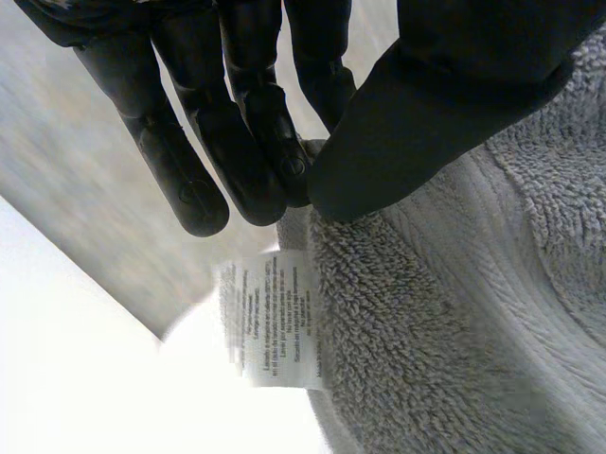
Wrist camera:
i need the depth for the spot at (15, 235)
Use mm.
Answer:
roughly 552 millimetres
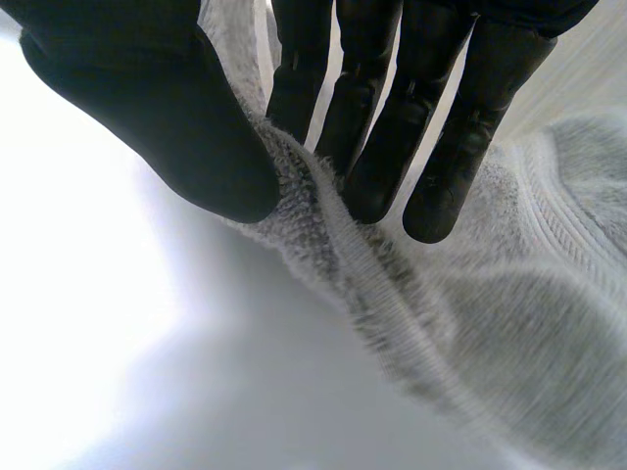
i need the depth for the spot at (576, 61)
Use mm.
Answer:
roughly 546 millimetres
